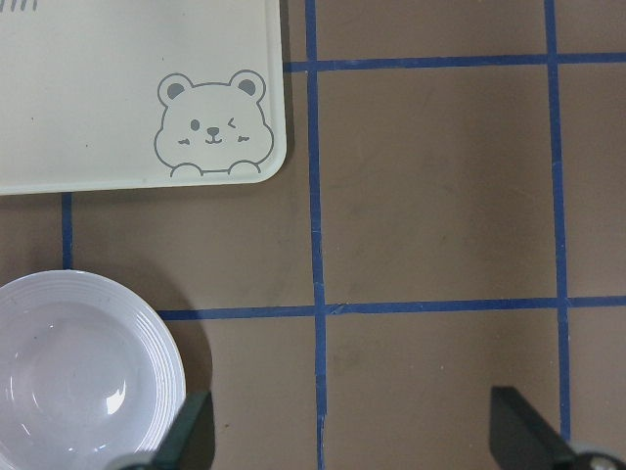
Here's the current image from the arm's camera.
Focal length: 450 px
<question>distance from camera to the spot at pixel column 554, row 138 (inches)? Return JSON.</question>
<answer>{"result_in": 17.5}</answer>
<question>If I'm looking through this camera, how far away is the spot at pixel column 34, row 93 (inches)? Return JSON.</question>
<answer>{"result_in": 17.4}</answer>
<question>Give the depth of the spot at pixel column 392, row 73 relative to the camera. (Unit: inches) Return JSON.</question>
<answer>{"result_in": 17.5}</answer>
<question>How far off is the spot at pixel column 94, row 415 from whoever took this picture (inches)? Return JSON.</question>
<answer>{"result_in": 17.4}</answer>
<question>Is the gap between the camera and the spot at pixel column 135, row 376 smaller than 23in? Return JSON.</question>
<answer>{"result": true}</answer>
